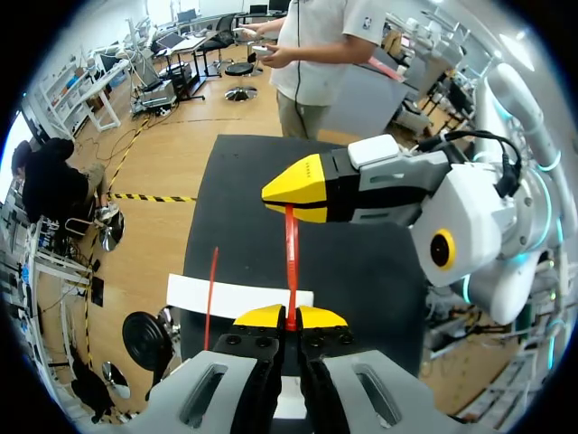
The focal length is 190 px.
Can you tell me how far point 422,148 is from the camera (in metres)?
0.148

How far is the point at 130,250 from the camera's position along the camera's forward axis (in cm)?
108.0

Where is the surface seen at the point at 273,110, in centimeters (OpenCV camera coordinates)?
(-21.1, -117.5, 174.1)

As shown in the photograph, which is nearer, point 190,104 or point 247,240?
point 247,240

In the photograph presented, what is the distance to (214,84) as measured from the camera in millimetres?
1868

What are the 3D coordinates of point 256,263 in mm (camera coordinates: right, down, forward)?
(-86, 94, 441)

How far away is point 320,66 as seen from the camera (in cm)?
48.4

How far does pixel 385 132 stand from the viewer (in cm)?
187.1

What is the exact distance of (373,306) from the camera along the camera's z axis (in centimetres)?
43.5

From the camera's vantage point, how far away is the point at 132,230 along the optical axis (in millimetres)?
1132

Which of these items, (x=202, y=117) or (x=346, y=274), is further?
(x=202, y=117)

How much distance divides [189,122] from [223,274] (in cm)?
187.2

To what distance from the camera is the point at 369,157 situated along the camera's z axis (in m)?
0.101

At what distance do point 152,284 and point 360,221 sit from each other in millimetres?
1444

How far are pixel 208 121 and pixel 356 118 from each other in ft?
4.734

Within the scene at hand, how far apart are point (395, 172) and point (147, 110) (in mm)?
2733

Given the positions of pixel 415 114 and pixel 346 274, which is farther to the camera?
pixel 415 114
